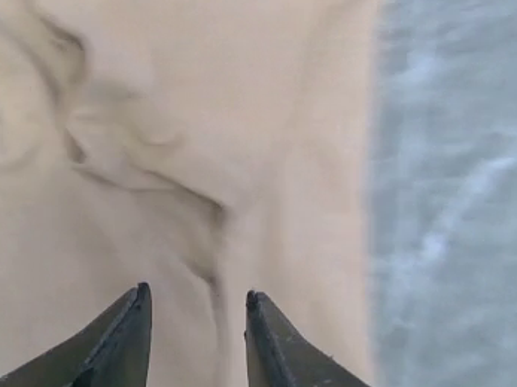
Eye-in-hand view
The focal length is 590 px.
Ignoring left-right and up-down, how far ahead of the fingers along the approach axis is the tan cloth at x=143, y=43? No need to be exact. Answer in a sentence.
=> The axial distance from the jaws to the tan cloth at x=143, y=43 is 166mm.
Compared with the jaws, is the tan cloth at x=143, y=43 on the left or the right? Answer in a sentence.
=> Horizontally, the tan cloth at x=143, y=43 is offset from the gripper to the left.
